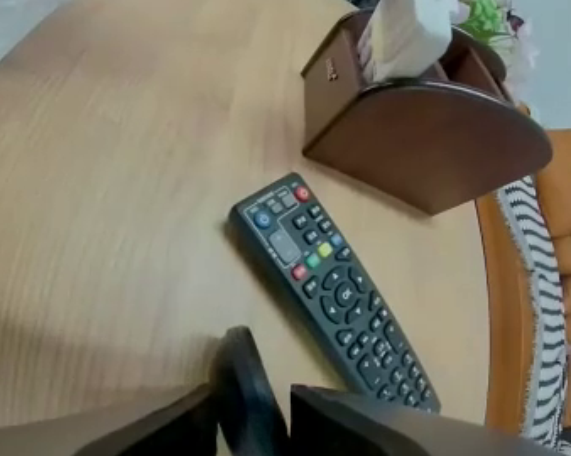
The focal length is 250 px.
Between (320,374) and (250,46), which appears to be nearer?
(320,374)

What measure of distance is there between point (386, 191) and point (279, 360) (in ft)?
0.53

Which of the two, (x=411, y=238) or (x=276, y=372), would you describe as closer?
(x=276, y=372)

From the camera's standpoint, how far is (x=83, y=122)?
0.11 metres

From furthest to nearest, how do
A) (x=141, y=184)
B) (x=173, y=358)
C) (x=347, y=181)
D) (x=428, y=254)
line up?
(x=428, y=254)
(x=347, y=181)
(x=141, y=184)
(x=173, y=358)

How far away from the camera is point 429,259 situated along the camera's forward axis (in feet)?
0.72

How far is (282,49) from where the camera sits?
0.22m

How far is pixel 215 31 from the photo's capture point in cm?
19.2

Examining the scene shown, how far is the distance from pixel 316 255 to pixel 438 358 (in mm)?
161

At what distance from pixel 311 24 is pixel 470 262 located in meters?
0.33

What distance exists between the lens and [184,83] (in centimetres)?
15.6

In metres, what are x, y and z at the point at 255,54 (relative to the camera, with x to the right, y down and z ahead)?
(-0.021, -0.151, 0.202)

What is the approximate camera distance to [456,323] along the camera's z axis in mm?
216

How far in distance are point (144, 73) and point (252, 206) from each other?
0.405 ft

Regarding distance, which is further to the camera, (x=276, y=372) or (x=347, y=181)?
(x=347, y=181)

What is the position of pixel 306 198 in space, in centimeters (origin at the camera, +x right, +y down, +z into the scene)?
(1.1, -1.6, 13.9)

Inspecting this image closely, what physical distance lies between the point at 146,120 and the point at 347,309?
0.511ft

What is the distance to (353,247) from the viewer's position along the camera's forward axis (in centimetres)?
17.6

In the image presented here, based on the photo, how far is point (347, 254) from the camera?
138 mm

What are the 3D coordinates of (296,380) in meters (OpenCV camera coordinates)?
(0.008, 0.082, 0.123)

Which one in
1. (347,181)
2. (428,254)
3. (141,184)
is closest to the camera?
(141,184)

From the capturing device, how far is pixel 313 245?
5.15 inches

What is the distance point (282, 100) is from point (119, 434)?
0.722 ft
